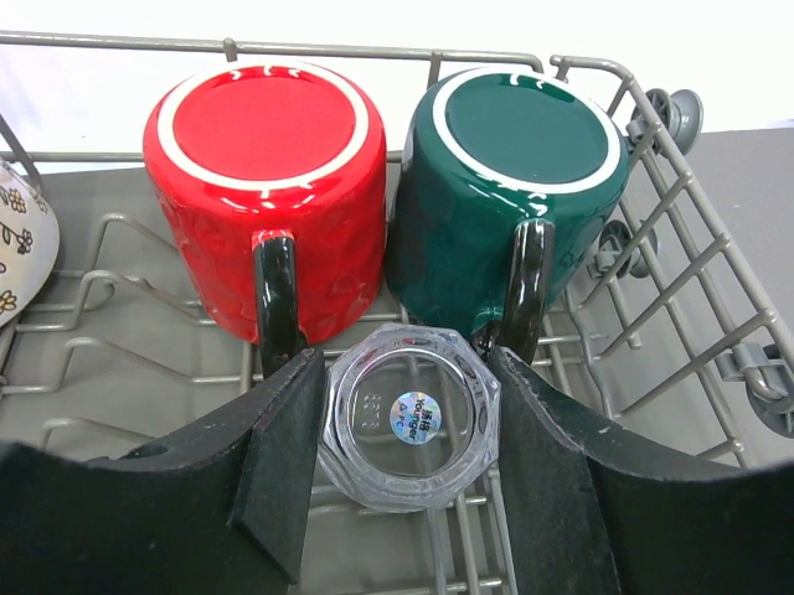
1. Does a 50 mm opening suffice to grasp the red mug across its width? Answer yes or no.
no
